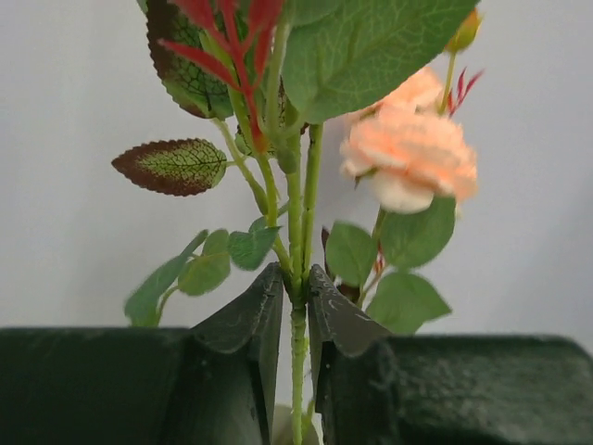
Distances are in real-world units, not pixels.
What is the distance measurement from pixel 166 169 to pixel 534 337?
0.098m

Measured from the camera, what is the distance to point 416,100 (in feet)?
0.682

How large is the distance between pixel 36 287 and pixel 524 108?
45.6 cm

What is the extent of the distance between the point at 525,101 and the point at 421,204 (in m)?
0.256

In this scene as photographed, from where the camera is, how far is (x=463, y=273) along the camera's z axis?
1.393 ft

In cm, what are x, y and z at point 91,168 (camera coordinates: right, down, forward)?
(-14.2, -4.0, 24.6)

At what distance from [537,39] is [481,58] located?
0.201 ft

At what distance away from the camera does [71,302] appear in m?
0.284

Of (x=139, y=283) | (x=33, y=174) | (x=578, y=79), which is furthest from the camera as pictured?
(x=578, y=79)

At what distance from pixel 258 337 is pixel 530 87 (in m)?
0.383

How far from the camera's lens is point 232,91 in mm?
92

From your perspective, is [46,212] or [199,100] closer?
[199,100]

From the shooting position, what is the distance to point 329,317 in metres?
0.089

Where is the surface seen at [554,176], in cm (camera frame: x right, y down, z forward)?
(29.0, -5.6, 40.4)

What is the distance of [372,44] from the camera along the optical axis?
0.080 metres

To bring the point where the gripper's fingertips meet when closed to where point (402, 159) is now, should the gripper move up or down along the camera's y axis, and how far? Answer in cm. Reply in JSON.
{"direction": "up", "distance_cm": 5.2}

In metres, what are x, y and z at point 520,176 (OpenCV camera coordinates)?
(0.240, -0.053, 0.386)

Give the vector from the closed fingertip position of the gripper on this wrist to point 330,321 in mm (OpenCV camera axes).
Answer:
(10, 4, -62)

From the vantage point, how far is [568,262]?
0.487 metres

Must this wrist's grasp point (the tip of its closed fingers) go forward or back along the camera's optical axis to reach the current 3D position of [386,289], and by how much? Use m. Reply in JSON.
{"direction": "forward", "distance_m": 0.047}

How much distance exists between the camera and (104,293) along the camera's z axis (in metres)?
0.289

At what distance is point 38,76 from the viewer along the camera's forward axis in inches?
8.45

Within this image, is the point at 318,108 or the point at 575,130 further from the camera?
the point at 575,130

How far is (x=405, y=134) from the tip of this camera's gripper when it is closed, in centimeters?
9.0

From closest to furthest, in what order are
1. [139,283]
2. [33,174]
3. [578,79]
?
[33,174] → [139,283] → [578,79]
